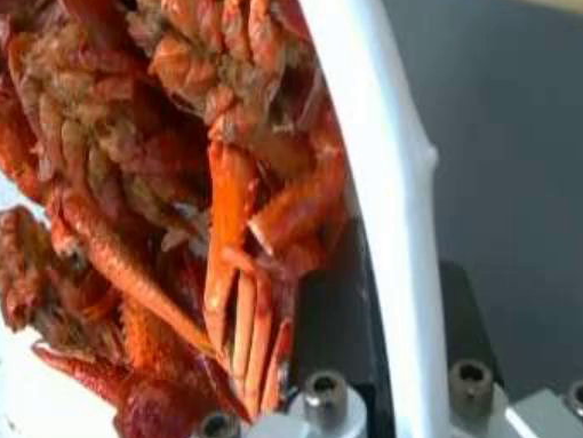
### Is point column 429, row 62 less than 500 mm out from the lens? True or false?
true

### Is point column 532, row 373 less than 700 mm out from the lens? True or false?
true

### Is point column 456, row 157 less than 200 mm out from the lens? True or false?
false

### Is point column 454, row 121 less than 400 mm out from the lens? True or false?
true

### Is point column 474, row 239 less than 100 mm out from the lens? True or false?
false

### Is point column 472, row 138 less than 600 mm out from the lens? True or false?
true

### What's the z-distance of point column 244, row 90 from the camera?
130 mm

